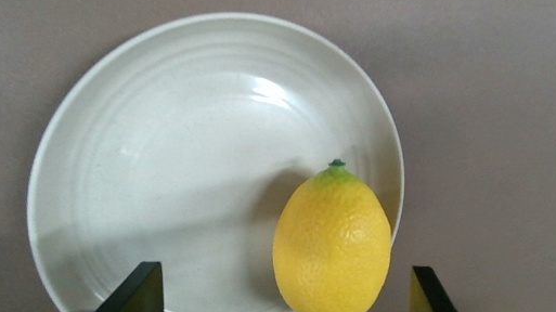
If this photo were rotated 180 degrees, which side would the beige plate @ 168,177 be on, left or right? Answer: right
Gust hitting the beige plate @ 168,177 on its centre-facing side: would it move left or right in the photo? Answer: left
